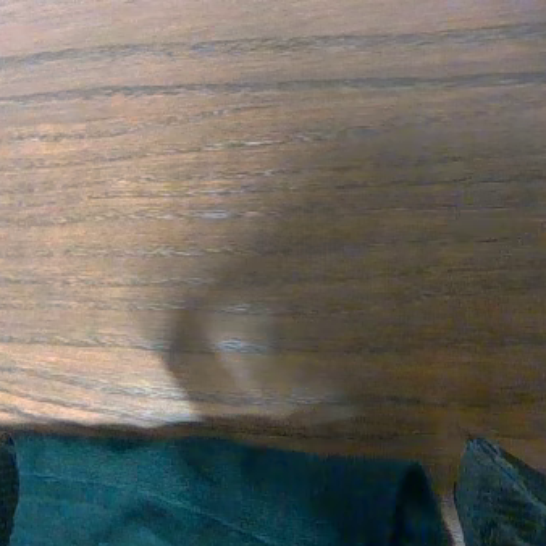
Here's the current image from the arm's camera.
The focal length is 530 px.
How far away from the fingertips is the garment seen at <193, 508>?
1.2 in

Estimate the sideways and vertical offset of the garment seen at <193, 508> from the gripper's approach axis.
0.4 in to the left; 0.9 in down

